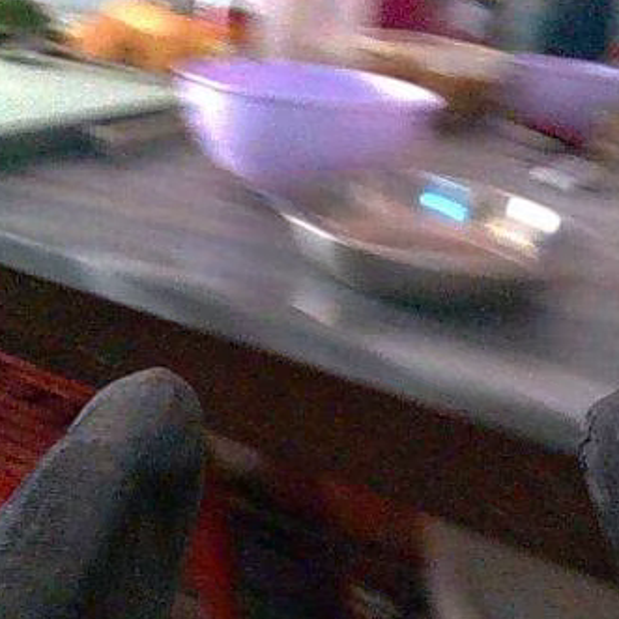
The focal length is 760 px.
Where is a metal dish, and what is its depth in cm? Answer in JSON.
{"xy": [382, 249], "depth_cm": 29.7}
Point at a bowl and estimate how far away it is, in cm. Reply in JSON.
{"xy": [283, 126], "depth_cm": 36.0}
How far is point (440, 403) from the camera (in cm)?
26.5
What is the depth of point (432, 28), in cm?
83.3
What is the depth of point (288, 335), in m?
0.29
